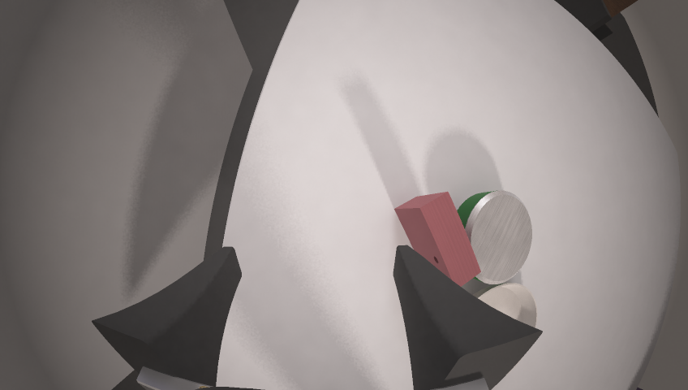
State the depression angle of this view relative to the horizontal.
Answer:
Approximately 83 deg
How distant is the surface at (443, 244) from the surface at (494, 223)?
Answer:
Approximately 6.9 cm
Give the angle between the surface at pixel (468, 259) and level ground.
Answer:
Approximately 0 deg
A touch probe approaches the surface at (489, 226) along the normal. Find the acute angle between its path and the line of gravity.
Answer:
Approximately 0 deg
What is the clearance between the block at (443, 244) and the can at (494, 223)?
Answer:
Approximately 0.5 cm
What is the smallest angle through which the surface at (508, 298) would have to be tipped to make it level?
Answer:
Approximately 0 deg
